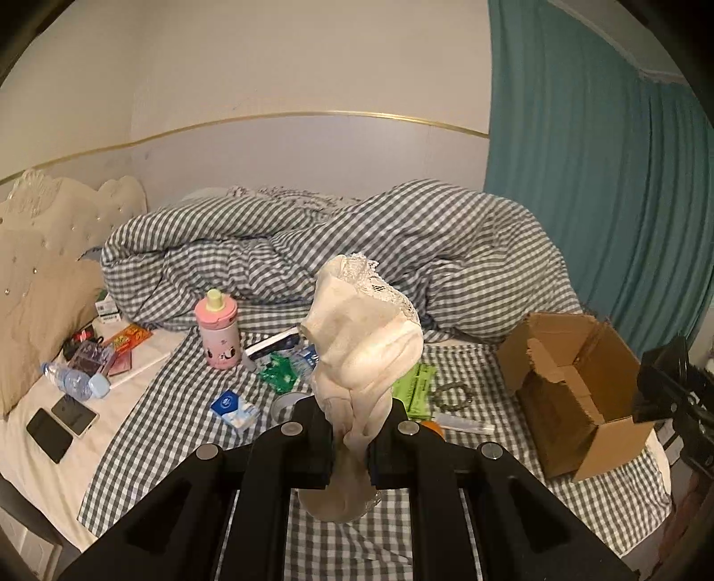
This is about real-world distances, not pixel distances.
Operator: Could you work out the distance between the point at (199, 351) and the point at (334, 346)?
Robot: 22.5 inches
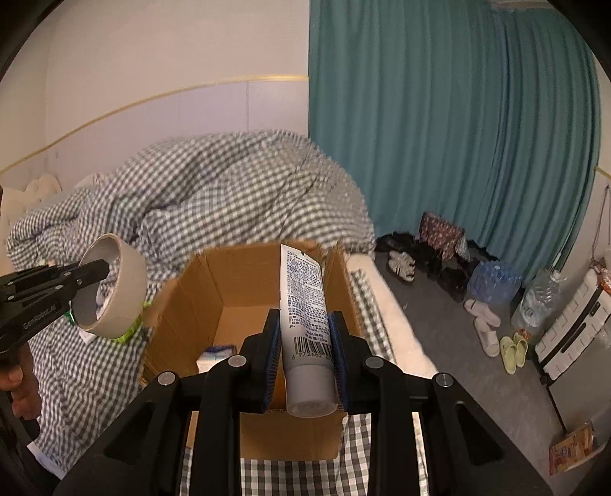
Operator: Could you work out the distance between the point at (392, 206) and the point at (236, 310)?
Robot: 58.2 inches
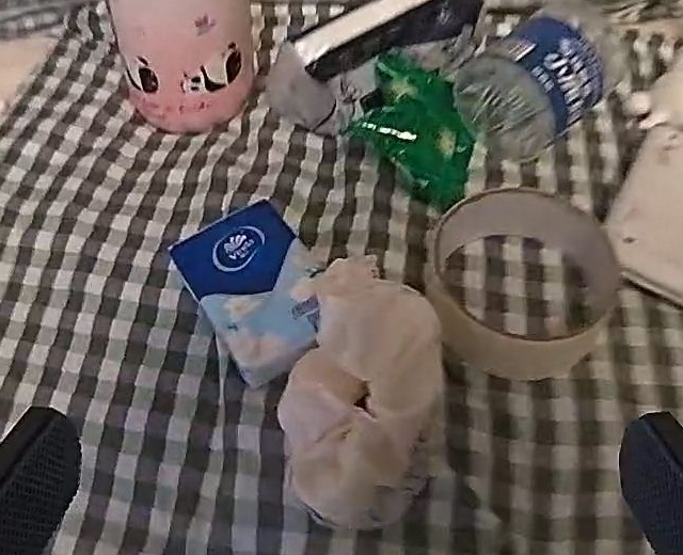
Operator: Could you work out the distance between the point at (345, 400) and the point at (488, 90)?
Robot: 7.3 inches
